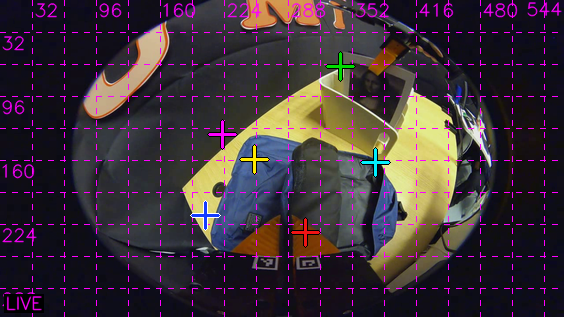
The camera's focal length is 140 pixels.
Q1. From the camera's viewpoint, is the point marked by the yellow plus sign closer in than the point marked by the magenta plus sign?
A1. yes

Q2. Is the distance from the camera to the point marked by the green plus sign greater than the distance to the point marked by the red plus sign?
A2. yes

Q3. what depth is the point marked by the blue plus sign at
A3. 0.376 meters

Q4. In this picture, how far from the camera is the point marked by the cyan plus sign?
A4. 0.280 meters

